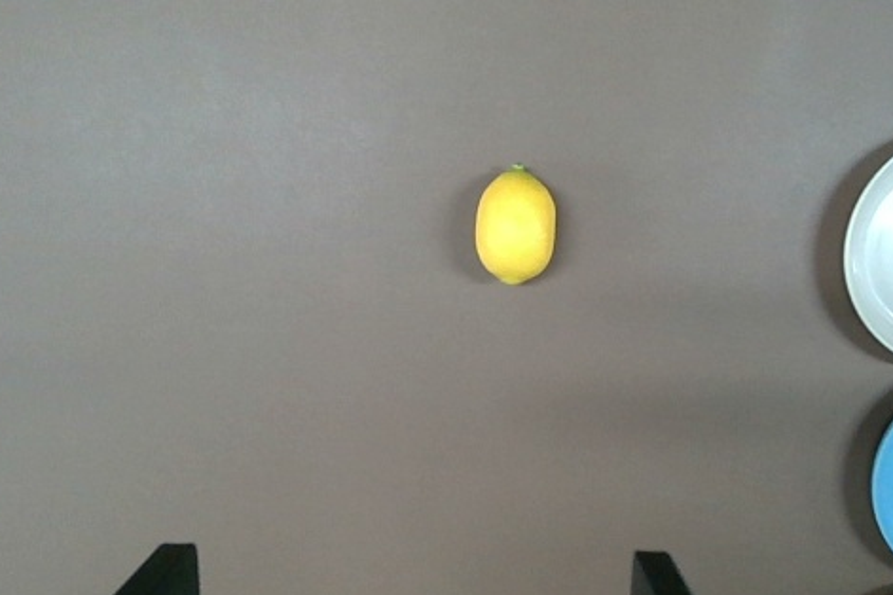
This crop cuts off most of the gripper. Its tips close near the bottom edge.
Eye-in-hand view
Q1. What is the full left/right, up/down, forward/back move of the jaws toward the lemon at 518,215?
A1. right by 5.1 centimeters / up by 9.9 centimeters / forward by 39.8 centimeters

